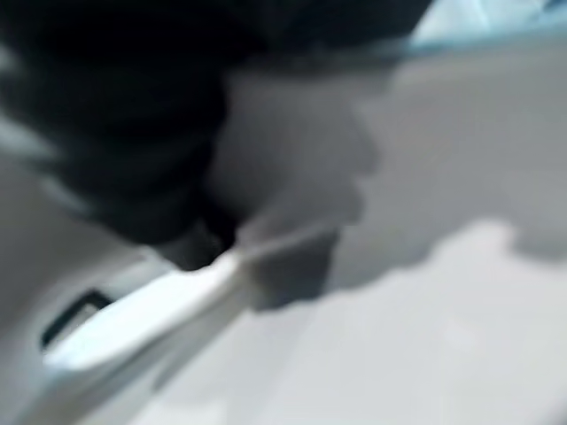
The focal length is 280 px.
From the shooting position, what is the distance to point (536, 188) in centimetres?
7.1

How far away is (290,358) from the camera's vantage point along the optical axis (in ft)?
0.28

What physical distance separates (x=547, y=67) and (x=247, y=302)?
0.11 metres

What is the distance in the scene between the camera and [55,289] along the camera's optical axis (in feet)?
0.29

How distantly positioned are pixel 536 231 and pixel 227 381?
98 millimetres

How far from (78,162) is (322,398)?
0.09 metres

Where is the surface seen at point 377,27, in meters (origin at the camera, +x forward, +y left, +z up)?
(0.068, -0.026, 0.048)

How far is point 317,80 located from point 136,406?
0.386 feet

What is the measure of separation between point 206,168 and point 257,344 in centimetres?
6.0

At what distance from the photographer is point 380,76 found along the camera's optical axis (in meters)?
0.07

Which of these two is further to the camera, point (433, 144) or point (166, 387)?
point (166, 387)

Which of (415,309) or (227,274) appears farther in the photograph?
(227,274)

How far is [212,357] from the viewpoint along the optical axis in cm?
9.8

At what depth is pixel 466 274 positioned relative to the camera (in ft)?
0.26

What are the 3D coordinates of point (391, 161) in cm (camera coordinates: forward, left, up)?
(7.9, -3.4, 1.8)

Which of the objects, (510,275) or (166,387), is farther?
(166,387)

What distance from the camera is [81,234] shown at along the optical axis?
7.9cm

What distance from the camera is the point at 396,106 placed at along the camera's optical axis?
2.88 inches

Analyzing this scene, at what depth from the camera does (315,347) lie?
86 millimetres

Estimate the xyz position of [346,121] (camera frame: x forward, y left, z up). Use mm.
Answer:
(77, -21, 29)

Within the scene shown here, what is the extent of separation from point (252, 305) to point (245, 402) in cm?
3.1
